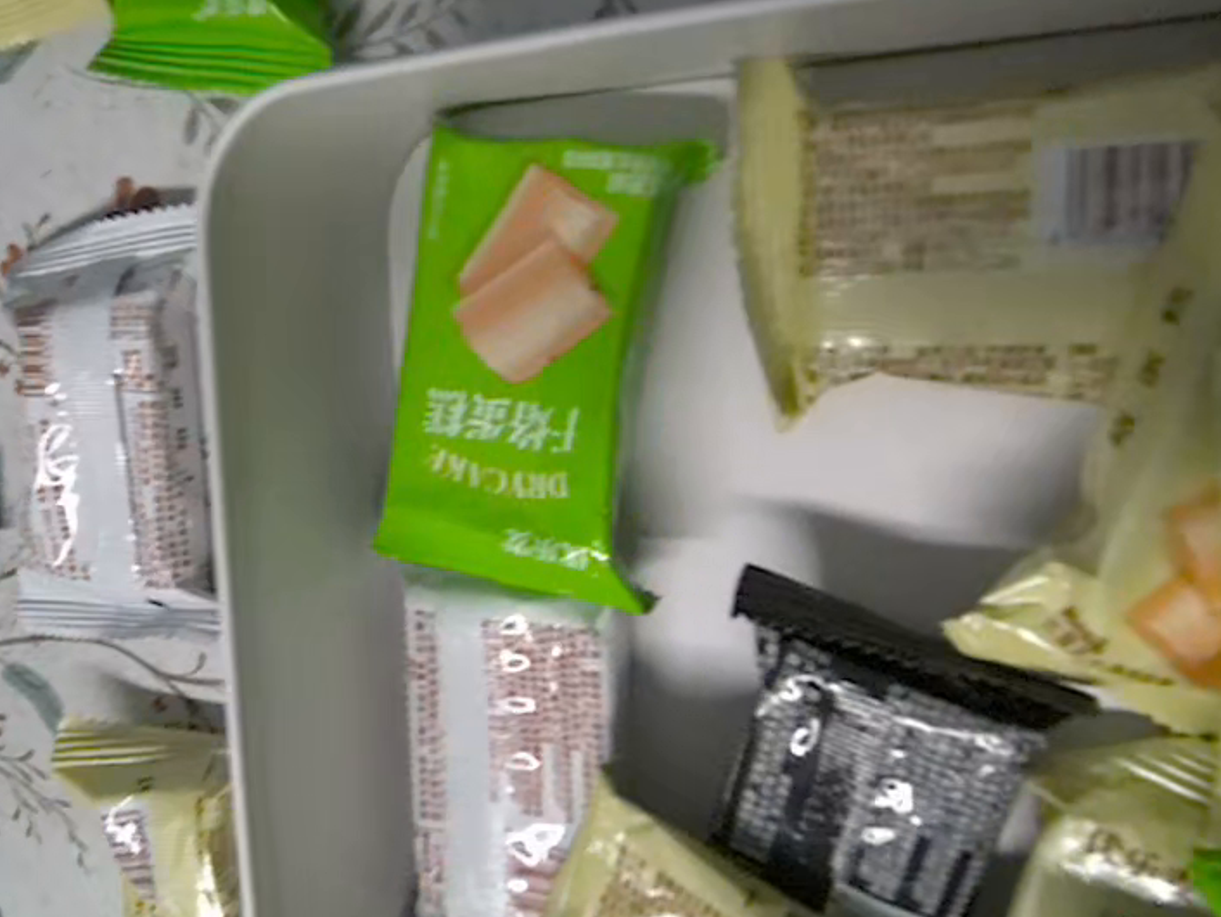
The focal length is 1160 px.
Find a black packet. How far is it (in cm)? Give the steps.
Position in the image: (893, 734)
Edges: (785, 893), (921, 632)
Size in pixels = √((921 − 785)² + (893 − 632)²) = 294 px
Actual size ≈ 4.7 cm
Distance = focal length × actual size / size in pixels = 1160 × 4.7 / 294 = 18.5 cm
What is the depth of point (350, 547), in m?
0.21
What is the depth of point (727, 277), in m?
0.20
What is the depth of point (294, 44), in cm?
21.7
